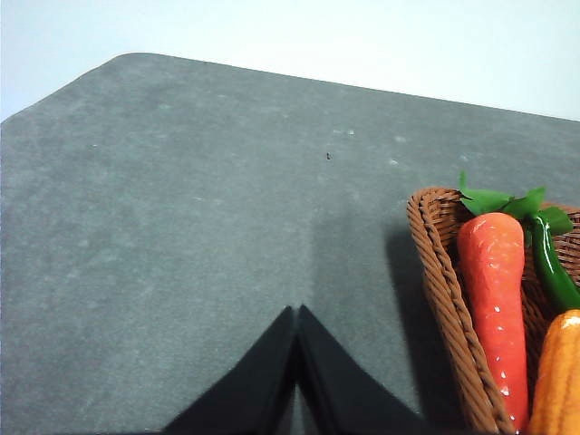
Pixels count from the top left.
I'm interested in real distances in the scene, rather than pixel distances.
Measured point to point, the spot at pixel (536, 45) and the spot at pixel (91, 275) are 0.73 m apart.
In camera coordinates, the spot at pixel (280, 401) has a depth of 0.09 m.
The distance from the camera to the spot at pixel (345, 347) is 0.26 m.
The distance from the camera to the spot at pixel (536, 45) comes out to 0.67 m.
